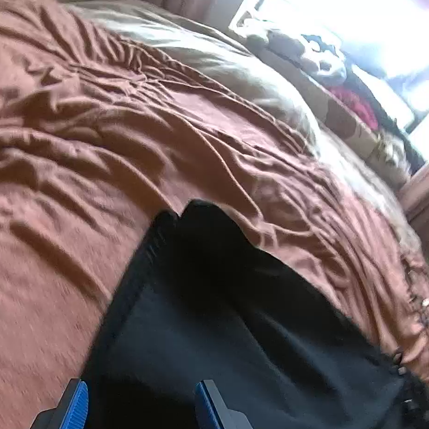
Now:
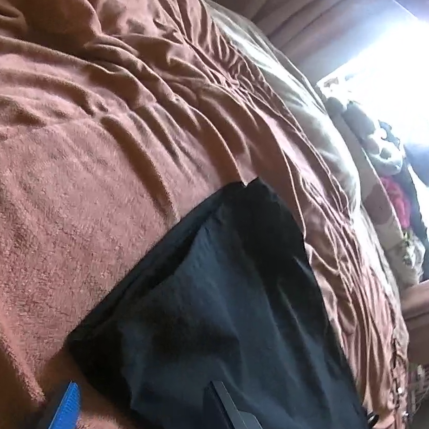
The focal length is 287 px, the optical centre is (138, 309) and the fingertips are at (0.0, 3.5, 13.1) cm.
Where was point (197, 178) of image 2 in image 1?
[121, 231]
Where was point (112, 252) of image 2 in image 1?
[58, 368]
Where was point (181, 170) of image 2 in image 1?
[102, 234]
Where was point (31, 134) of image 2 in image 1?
out of view
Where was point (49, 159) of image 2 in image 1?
out of view
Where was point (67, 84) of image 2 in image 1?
out of view
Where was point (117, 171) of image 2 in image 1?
[39, 281]
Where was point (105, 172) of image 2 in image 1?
[28, 290]
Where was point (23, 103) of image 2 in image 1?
out of view
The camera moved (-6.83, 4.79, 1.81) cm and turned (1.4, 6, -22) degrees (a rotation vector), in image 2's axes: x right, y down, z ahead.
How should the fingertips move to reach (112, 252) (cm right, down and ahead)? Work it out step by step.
Match in image 1: (58, 368)
Lens distortion: small
Without the rotation = (58, 368) rotated by (-1.4, -6, 22) degrees = (6, 336)
Shift in x = 6 - 112 = -106 px
Pixels from centre = 6 - 138 = -132 px
Depth = (focal length * move right - pixels from centre * move ahead) / shift = (287 * (-6.83) - (-132) * 1.81) / (-106) = (-1960.21 - (-238.92)) / (-106) = -1721.29 / (-106) = 16.2 cm
Right of the camera = (x - centre x) * depth / focal length = (112 - 138) * 16.2 / 287 = -1.5 cm
Down from the camera = (y - centre y) * depth / focal length = (252 - 309) * 16.2 / 287 = -3.2 cm
From the fingertips = (right, down, depth) - fingertips = (-1.5, -3.2, 16.2) - (0.0, 3.5, 13.1) = (-1.5, -6.7, 3.1) cm
Between the fingers? no
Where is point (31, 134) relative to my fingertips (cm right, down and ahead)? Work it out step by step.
Match in image 1: out of view, so can't triangulate
Depth ~ 14.8 cm
Right of the camera ~ -6.8 cm
Down from the camera ~ -11.1 cm
From the fingertips = (right, down, depth) - fingertips = (-6.8, -11.1, 14.8) - (0.0, 3.5, 13.1) = (-6.8, -14.6, 1.7) cm
Between the fingers? no
